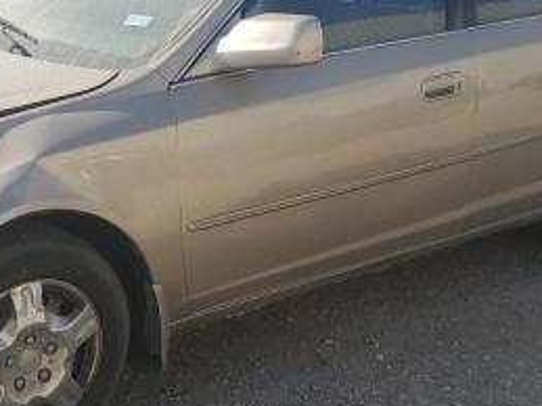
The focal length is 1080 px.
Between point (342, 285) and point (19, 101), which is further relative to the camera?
point (342, 285)

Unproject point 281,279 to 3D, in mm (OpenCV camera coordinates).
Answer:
(33, 259, 3711)

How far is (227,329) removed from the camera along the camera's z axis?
4.19 m

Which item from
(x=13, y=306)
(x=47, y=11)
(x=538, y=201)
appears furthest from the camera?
(x=538, y=201)

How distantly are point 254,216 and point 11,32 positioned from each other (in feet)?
3.45

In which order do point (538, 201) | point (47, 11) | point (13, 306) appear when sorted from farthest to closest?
point (538, 201) > point (47, 11) > point (13, 306)

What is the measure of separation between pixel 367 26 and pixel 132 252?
3.98 feet

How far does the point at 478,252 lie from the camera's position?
16.8ft

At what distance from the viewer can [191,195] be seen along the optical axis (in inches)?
131

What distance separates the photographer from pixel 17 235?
298cm

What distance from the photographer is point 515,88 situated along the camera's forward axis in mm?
4266

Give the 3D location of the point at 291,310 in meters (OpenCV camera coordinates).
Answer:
(0.08, 0.43, 4.38)

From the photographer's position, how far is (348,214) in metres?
3.79

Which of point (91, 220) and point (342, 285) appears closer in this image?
point (91, 220)

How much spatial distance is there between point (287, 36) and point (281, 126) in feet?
1.18

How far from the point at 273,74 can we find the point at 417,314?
140 cm

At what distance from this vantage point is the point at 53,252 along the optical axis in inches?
119

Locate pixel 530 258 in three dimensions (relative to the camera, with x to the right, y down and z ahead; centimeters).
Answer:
(118, 25, 508)

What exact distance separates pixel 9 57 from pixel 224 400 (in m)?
1.35

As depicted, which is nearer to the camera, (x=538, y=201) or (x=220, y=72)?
(x=220, y=72)

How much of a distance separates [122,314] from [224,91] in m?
0.76

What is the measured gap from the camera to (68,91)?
10.4 ft

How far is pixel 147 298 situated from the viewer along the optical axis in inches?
132
